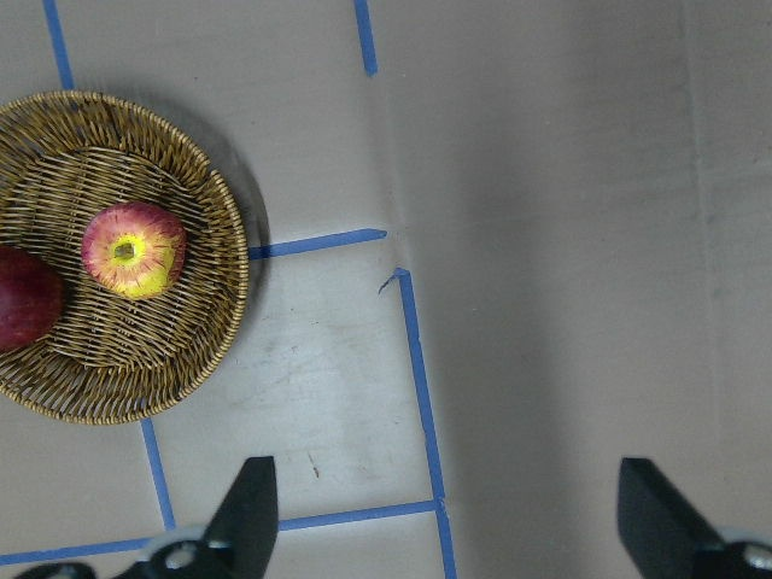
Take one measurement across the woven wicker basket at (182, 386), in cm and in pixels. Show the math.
Real size ≈ 24.3 cm
Edges: (125, 99), (125, 422)
Size in pixels = 422 − 99 = 323 px
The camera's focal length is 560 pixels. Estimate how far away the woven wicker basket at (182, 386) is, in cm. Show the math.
Distance from the camera = focal length × real size / size in pixels = 560 × 24.3 / 323 = 42.1 cm
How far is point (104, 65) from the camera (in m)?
0.431
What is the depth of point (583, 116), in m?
0.429
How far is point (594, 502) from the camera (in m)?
0.485
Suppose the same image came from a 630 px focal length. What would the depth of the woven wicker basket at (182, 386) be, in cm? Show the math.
Distance from the camera = focal length × real size / size in pixels = 630 × 24.3 / 323 = 47.4 cm
